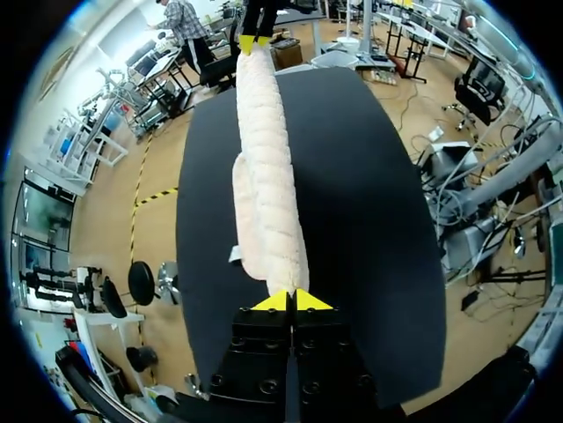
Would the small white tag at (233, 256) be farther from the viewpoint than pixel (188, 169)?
No

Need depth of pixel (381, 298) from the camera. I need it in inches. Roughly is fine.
Roughly 13 in.

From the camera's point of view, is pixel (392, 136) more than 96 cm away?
No

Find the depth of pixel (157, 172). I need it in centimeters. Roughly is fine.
Approximately 149 cm.

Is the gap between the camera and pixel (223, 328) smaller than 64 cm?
Yes

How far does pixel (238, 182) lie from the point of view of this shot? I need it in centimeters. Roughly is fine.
Around 46 cm.

